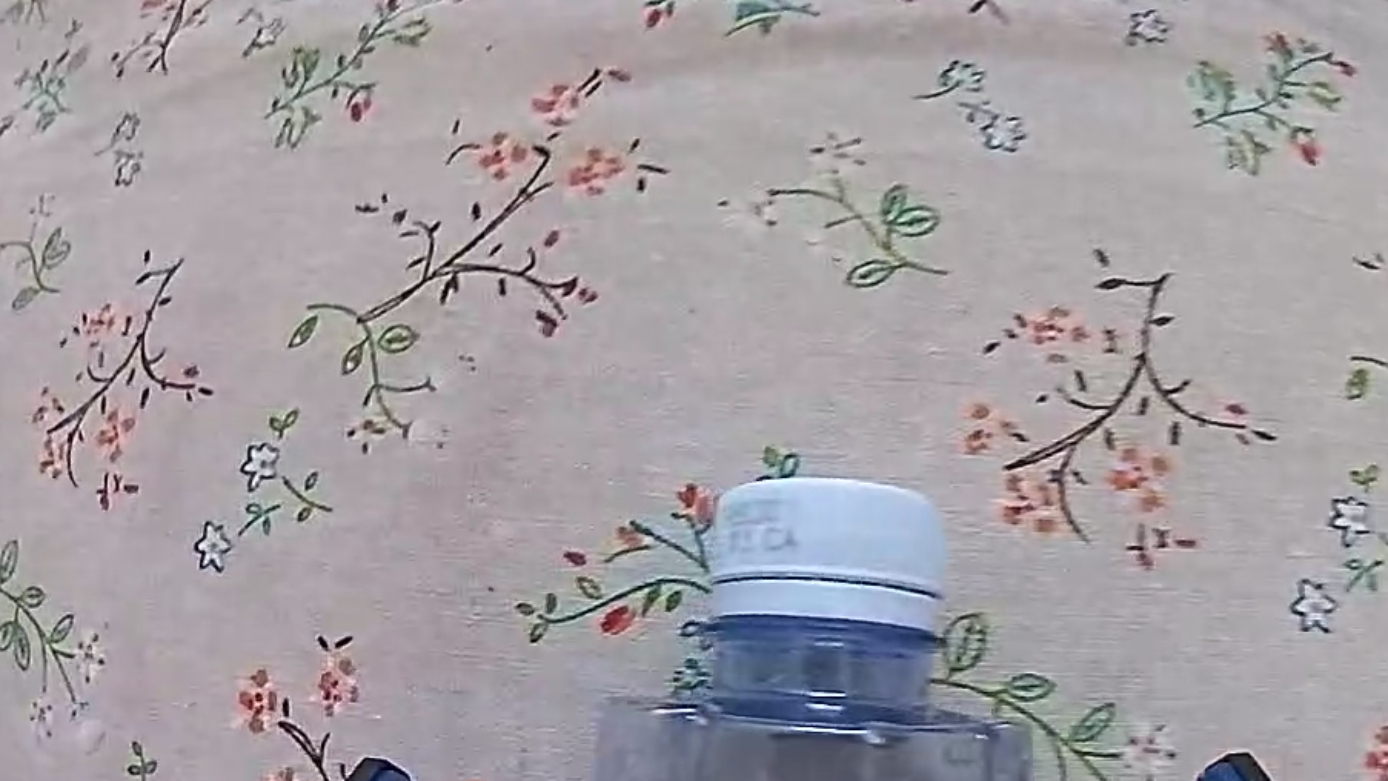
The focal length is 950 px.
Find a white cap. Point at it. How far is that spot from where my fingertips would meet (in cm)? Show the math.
Where the fingertips would meet: pixel (820, 769), depth ~ 12.9 cm
White cap: pixel (815, 548), depth ~ 11.5 cm
Ahead = object depth - fingertip depth = 11.5 - 12.9 = -1.4 cm
Right of the fingertips ~ -0.1 cm
Down from the fingertips ~ -3.2 cm
Straight-line distance = sqrt(ahead**2 + right**2 + down**2) = sqrt((-1.4)**2 + (-0.1)**2 + (-3.2)**2) = 3.5 cm
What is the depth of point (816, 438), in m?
0.160
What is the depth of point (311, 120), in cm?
17.7
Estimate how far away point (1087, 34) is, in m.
0.178
